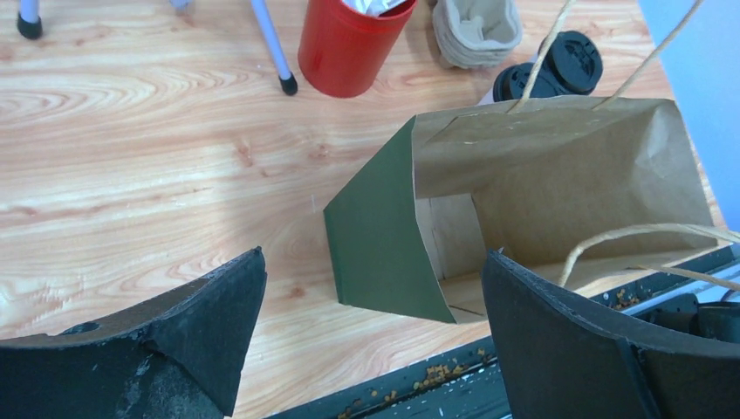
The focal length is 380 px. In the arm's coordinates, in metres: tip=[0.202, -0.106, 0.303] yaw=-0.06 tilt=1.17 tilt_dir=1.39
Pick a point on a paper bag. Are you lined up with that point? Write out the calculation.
Paper bag: pixel (556, 176)
Going straight down, the gripper lands at: (298, 294)
Offset right in the image ≈ 0.225 m
Offset up in the image ≈ 0.111 m
Image right, in the arm's axes = (cos(yaw), sin(yaw)) = (cos(-0.06), sin(-0.06)) = (0.998, -0.060)
Image up, in the arm's axes = (-sin(yaw), cos(yaw)) = (0.060, 0.998)
Move = offset right × image right + offset up × image up = 0.225 × (0.998, -0.060) + 0.111 × (0.060, 0.998) = (0.231, 0.097) m
New position = tip + move = (0.202, -0.106) + (0.231, 0.097) = (0.433, -0.009) m
Distance to move = √(0.231² + 0.097²) = 0.251 m
Lined up (within 0.02 m)? 0.251 ≥ 0.02, so no
